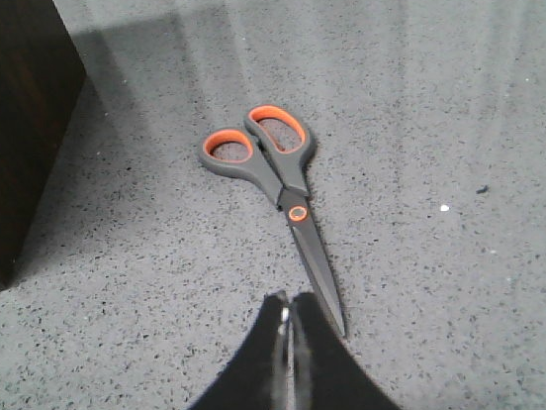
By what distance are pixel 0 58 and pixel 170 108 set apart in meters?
0.126

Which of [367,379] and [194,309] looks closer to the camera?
[367,379]

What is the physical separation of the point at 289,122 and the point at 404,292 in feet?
0.538

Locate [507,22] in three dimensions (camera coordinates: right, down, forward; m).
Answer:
(0.205, -0.160, 0.418)

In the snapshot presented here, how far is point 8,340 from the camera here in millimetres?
271

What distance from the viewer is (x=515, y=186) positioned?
28.5cm

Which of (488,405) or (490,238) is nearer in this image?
(488,405)

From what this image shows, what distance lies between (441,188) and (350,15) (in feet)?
0.844

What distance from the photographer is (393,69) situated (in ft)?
1.298

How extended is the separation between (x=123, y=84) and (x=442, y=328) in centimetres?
35.4

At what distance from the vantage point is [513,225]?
0.265 meters

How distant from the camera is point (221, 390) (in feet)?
0.247

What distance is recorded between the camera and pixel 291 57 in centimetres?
43.8

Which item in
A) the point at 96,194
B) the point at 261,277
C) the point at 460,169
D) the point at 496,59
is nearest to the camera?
the point at 261,277

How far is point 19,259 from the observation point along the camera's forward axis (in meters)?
0.312

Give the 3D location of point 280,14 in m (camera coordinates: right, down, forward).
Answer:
(0.008, -0.199, 0.506)

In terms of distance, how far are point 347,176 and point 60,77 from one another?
263mm

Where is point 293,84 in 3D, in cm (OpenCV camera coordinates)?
(1.7, -10.1, 40.5)

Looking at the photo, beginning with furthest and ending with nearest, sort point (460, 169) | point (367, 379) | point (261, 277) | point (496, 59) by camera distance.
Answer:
point (496, 59)
point (460, 169)
point (261, 277)
point (367, 379)

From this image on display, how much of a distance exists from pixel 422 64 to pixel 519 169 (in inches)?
5.48

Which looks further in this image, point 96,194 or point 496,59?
point 496,59

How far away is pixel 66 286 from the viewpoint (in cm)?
29.1

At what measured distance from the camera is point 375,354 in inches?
8.99
